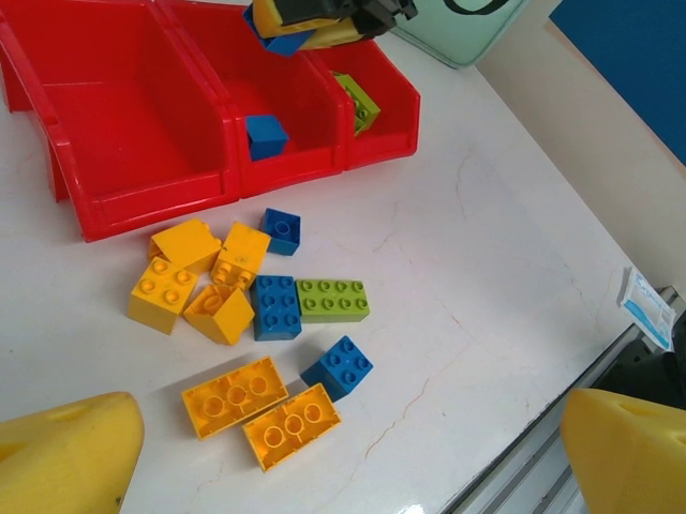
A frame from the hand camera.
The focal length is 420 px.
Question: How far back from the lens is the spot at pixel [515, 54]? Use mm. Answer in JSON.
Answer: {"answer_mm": 800}

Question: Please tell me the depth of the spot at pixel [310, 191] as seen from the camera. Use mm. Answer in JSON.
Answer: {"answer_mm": 426}

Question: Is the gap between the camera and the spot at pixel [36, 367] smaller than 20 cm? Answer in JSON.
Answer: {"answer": false}

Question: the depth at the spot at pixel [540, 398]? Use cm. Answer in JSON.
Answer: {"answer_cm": 42.5}

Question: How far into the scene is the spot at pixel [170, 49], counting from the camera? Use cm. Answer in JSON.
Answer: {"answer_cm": 34.1}

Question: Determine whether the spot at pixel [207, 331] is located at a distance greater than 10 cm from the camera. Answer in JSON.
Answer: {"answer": true}

